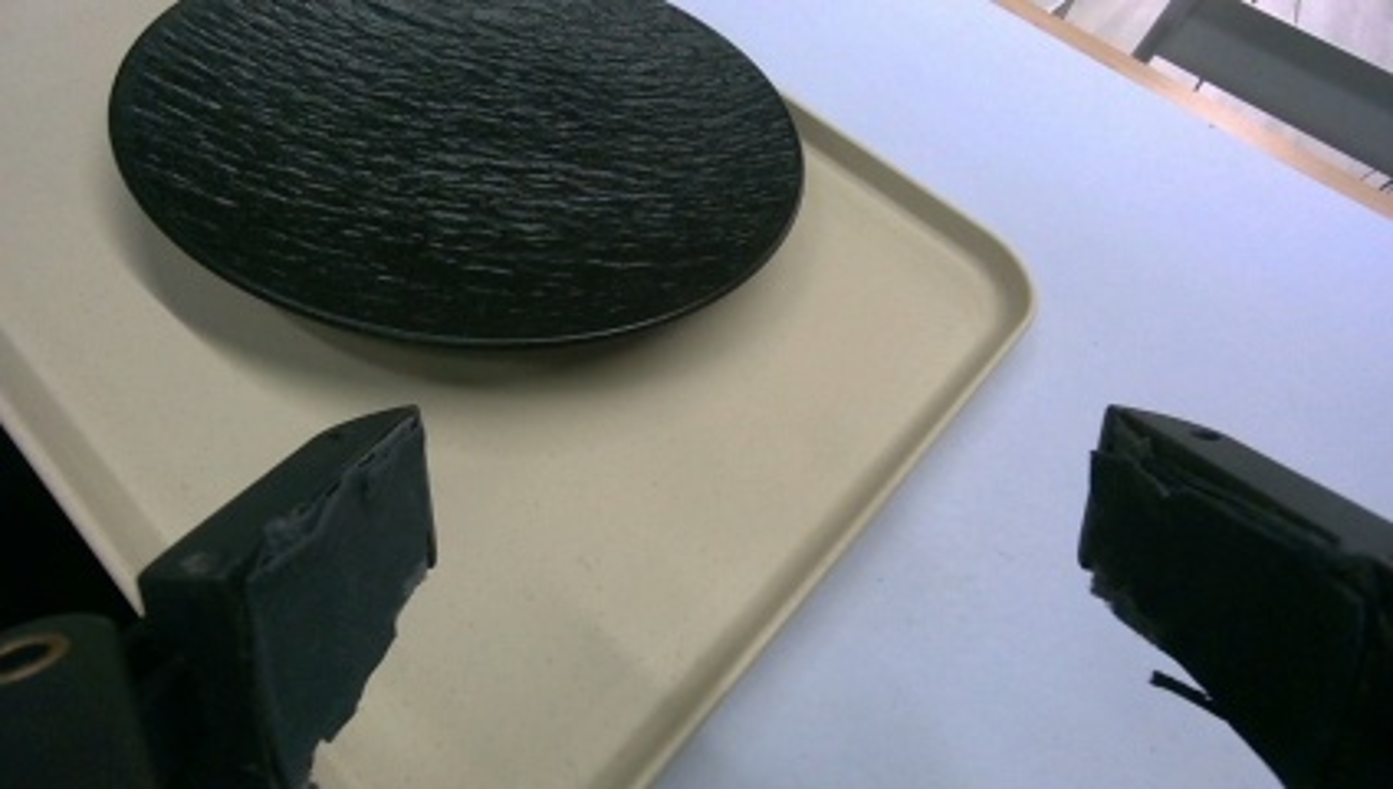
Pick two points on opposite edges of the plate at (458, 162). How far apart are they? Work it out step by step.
True size ≈ 19.3 cm
Edge pixels: (123, 174), (803, 174)
Apparent size = 803 - 123 = 680 px
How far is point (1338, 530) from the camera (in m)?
0.063
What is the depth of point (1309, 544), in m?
0.063
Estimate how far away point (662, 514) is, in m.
0.182
